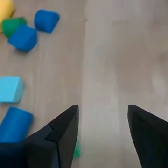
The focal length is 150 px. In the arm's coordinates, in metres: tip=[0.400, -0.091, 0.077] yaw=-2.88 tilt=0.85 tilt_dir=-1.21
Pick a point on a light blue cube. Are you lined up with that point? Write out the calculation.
Light blue cube: pixel (8, 90)
Spot straight below the gripper: (106, 131)
Gap right in the image ≈ -0.124 m
Gap up in the image ≈ 0.051 m
Image right, in the arm's axes = (cos(yaw), sin(yaw)) = (cos(-2.88), sin(-2.88)) = (-0.966, -0.259)
Image up, in the arm's axes = (-sin(yaw), cos(yaw)) = (0.259, -0.966)
Move = gap right × image right + gap up × image up = -0.124 × (-0.966, -0.259) + 0.051 × (0.259, -0.966) = (0.133, -0.017) m
Goal = tip + move = (0.400, -0.091) + (0.133, -0.017) = (0.533, -0.108) m
Distance to move = √(0.133² + (-0.017)²) = 0.134 m
Lined up (within 0.02 m)? 0.134 ≥ 0.02, so no
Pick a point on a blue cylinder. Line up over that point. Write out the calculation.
Blue cylinder: pixel (12, 125)
Spot straight below the gripper: (106, 131)
Gap right in the image ≈ -0.102 m
Gap up in the image ≈ 0.003 m
Image right, in the arm's axes = (cos(yaw), sin(yaw)) = (cos(-2.88), sin(-2.88)) = (-0.966, -0.259)
Image up, in the arm's axes = (-sin(yaw), cos(yaw)) = (0.259, -0.966)
Move = gap right × image right + gap up × image up = -0.102 × (-0.966, -0.259) + 0.003 × (0.259, -0.966) = (0.099, 0.024) m
Goal = tip + move = (0.400, -0.091) + (0.099, 0.024) = (0.499, -0.067) m
Distance to move = √(0.099² + 0.024²) = 0.102 m
Lined up to begin with (within 0.02 m)? 0.102 ≥ 0.02, so no
